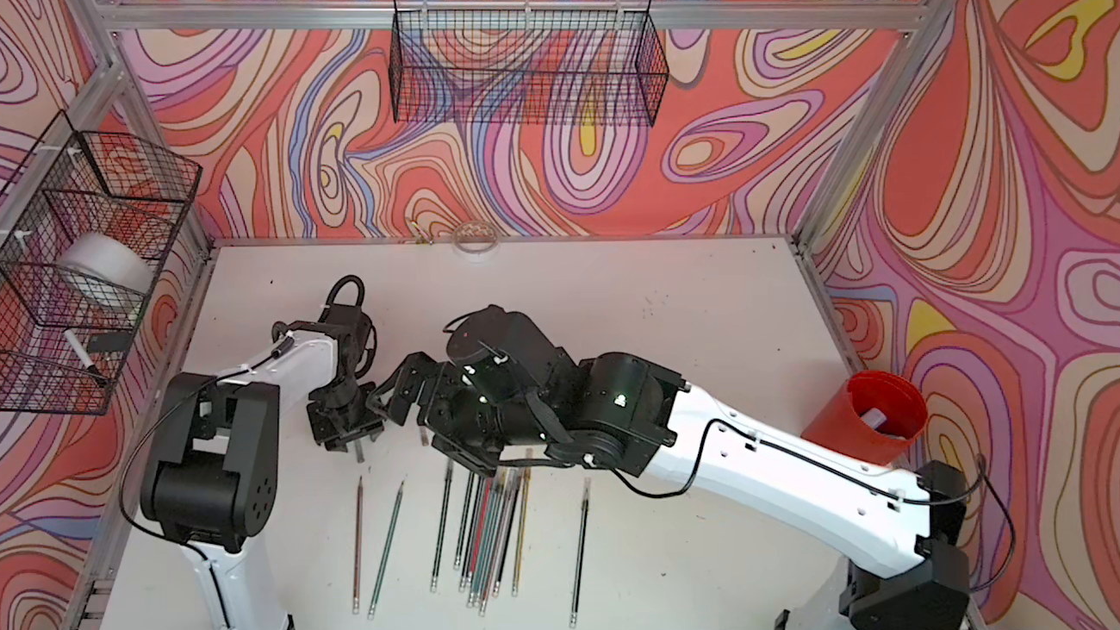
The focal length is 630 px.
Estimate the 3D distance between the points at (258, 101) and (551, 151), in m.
0.505
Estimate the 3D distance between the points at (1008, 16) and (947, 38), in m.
0.101
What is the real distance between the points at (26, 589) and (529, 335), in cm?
75.6
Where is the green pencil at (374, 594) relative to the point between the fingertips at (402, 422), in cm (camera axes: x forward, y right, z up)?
16.9, -5.7, -25.6
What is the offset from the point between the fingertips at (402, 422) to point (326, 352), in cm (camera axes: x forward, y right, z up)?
4.5, -8.9, 7.0
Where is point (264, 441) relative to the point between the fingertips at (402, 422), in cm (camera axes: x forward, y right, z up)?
-13.1, -9.9, 0.9
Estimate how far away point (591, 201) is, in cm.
120.3
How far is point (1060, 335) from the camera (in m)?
0.717
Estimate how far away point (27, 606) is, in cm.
78.6
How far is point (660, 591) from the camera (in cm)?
83.3
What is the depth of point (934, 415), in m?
0.923
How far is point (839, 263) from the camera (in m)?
1.173
